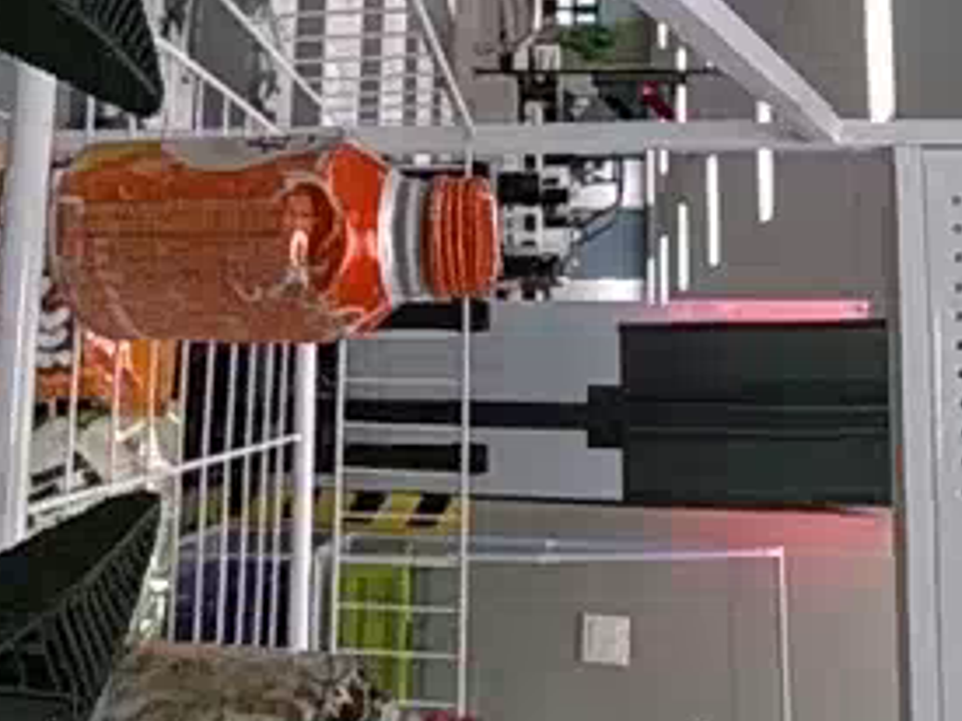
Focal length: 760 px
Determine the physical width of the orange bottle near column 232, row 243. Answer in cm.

The orange bottle near column 232, row 243: about 5.9 centimetres.

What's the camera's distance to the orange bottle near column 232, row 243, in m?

Roughly 0.211 metres from the viewpoint.

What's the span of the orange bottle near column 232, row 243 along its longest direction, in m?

Roughly 0.129 metres.

